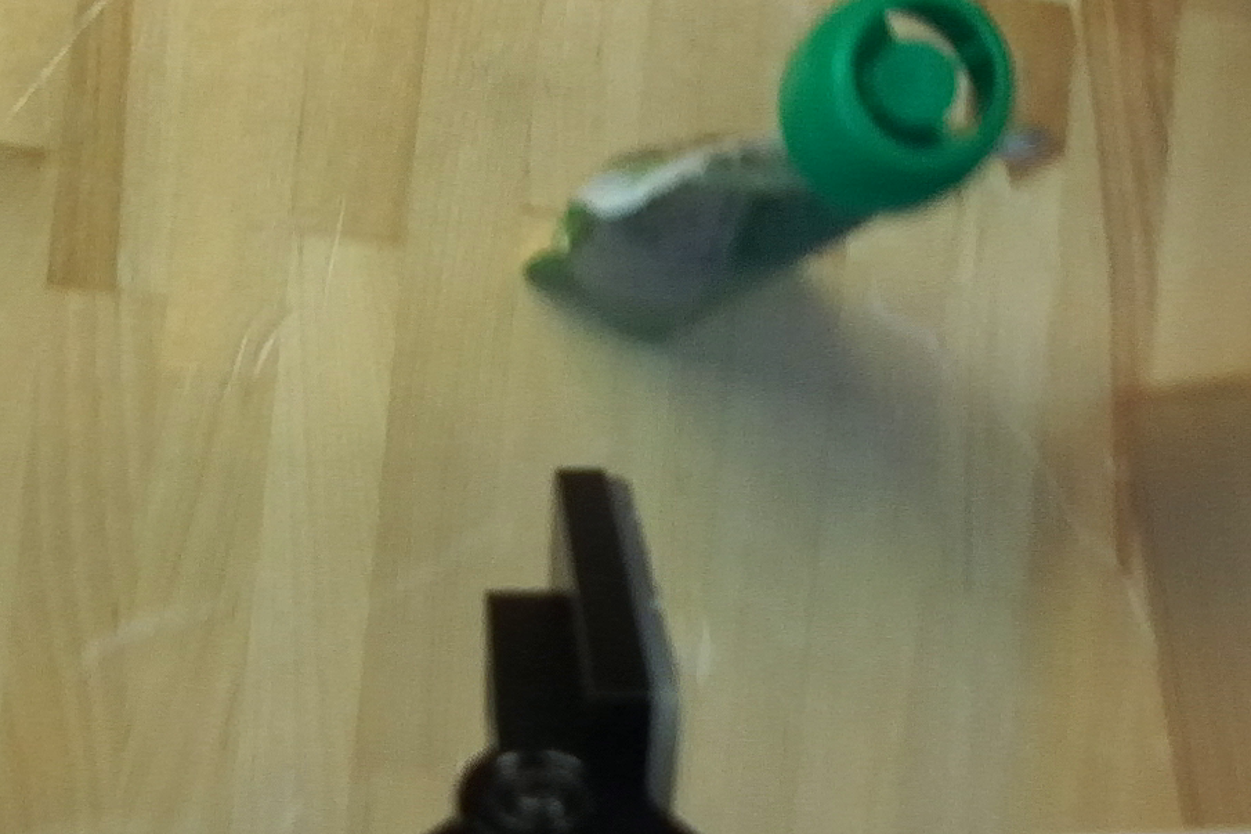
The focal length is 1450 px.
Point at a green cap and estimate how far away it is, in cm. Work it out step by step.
Position in the image: (879, 150)
Endpoints: (789, 157), (1000, 33)
Apparent size = √((1000 - 789)² + (157 - 33)²) = 245 px
Actual size ≈ 3.4 cm
Distance = focal length × actual size / apparent size = 1450 × 3.4 / 245 = 20.1 cm
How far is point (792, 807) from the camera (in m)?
0.37
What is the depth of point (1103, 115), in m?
0.38
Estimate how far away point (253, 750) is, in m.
0.35
